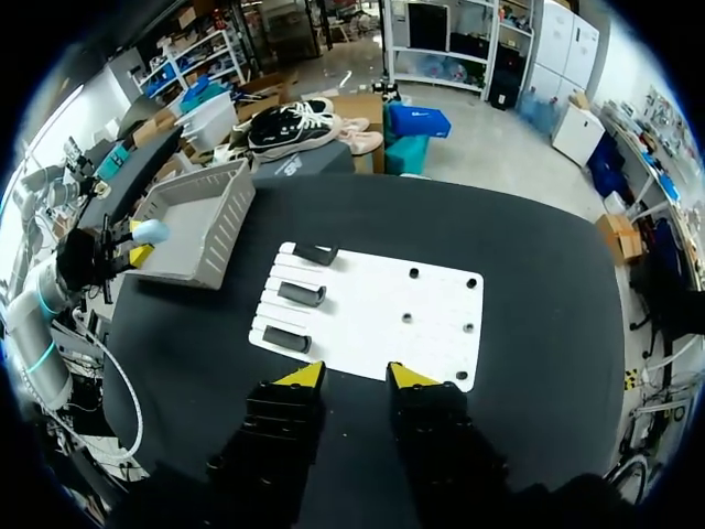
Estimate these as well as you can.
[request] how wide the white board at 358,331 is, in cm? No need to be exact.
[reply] 16 cm
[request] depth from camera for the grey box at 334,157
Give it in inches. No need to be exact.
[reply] 25 in
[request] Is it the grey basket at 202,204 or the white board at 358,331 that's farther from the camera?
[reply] The grey basket
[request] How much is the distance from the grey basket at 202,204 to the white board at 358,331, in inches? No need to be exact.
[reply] 18 in
